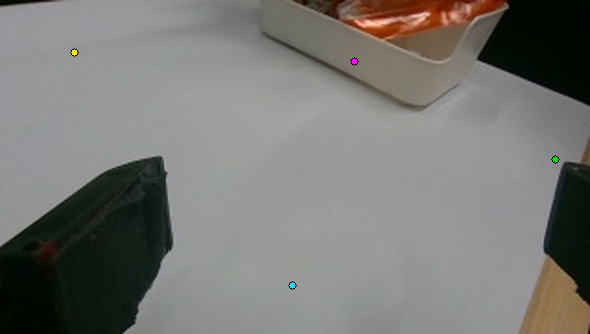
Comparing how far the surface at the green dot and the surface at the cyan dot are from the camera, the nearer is the surface at the cyan dot.
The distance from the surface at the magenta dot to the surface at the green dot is 20.6 centimeters.
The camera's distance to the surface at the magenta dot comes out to 38.1 centimeters.
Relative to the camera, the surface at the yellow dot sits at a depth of 35.3 centimeters.
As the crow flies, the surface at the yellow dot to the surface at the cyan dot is 28.5 centimeters.
